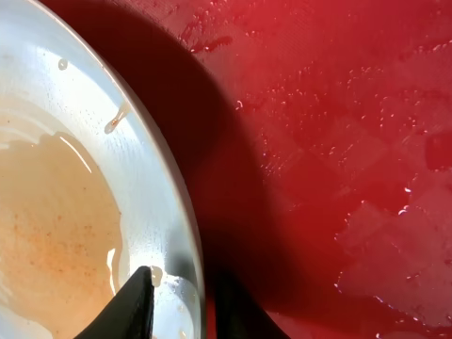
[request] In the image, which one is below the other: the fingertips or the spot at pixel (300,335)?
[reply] The spot at pixel (300,335) appears below the fingertips in the image.
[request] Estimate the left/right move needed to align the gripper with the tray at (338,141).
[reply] Probably 4 centimeters right.
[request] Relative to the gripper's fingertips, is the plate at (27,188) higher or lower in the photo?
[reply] In the photo, the plate at (27,188) appears higher than the gripper's fingertips.
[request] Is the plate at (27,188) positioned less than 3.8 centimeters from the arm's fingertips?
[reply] no
